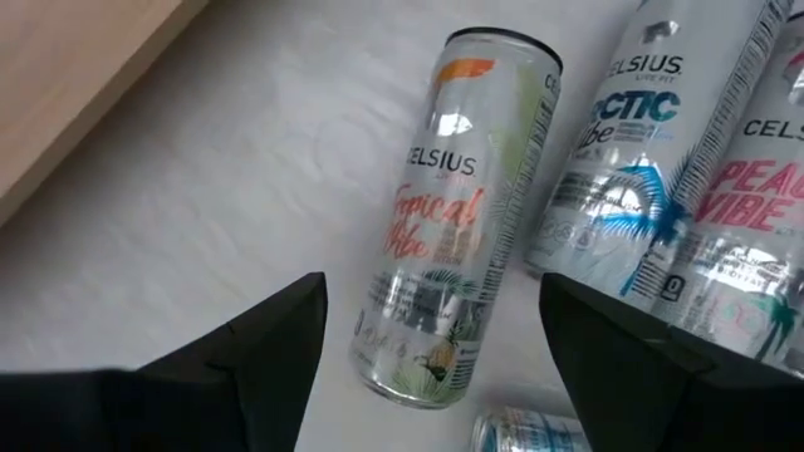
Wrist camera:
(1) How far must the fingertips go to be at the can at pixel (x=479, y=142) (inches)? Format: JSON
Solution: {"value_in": 3.4}
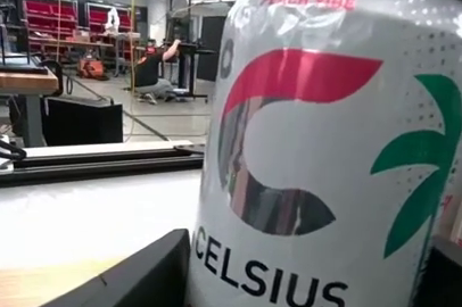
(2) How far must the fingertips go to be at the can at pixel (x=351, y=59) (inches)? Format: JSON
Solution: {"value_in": 2.4}
